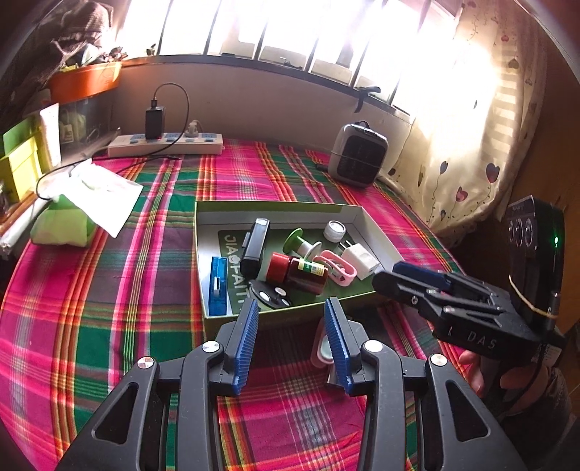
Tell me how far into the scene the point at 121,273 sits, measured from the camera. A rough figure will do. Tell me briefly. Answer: The camera is 0.18 meters from the point at 121,273.
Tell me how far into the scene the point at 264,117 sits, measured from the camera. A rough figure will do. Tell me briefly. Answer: The camera is 0.54 meters from the point at 264,117.
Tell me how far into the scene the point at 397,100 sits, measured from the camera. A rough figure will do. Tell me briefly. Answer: The camera is 0.54 meters from the point at 397,100.
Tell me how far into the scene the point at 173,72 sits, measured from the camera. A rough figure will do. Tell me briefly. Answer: The camera is 0.40 meters from the point at 173,72.
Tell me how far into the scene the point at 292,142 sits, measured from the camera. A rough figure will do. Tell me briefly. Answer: The camera is 0.58 meters from the point at 292,142.
